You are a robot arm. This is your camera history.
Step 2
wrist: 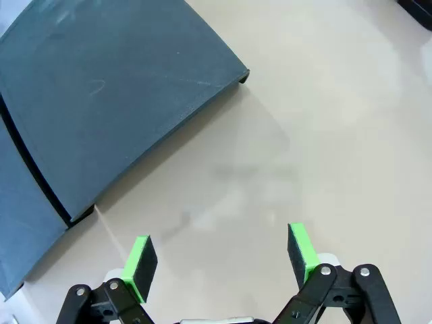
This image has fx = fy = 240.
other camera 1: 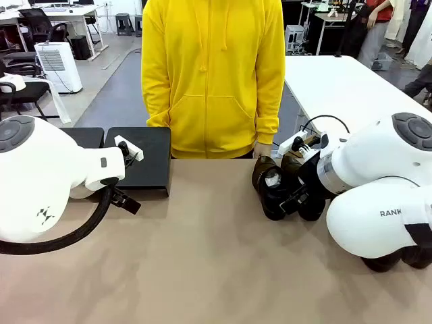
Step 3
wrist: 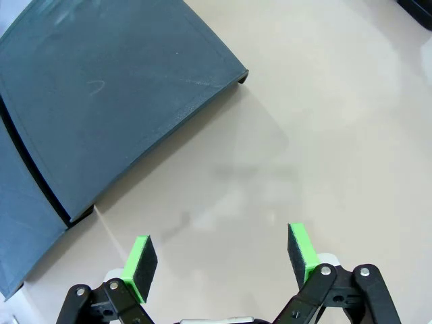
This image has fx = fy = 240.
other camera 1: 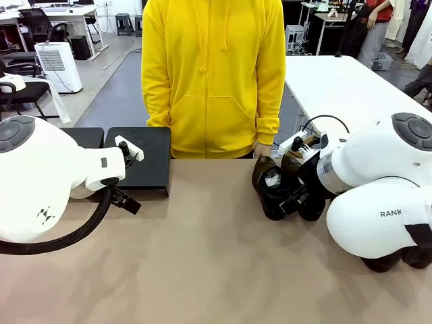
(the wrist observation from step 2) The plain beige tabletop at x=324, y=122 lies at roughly 23.8 centimetres from the camera.
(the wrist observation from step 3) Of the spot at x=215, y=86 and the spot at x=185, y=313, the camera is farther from the spot at x=185, y=313.
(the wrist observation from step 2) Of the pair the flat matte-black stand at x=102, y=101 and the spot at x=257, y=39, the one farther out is the spot at x=257, y=39.
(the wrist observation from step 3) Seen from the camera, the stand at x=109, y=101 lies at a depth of 19.5 centimetres.
